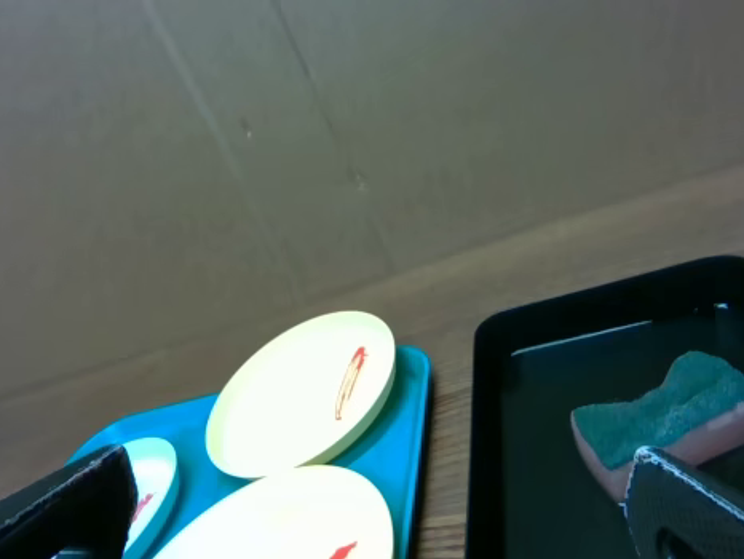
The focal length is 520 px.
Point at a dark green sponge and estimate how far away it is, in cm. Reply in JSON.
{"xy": [704, 388], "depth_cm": 27.4}
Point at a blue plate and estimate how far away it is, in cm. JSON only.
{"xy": [385, 454], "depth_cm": 37.6}
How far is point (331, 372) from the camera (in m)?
0.479
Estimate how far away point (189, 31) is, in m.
0.574
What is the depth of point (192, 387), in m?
0.618
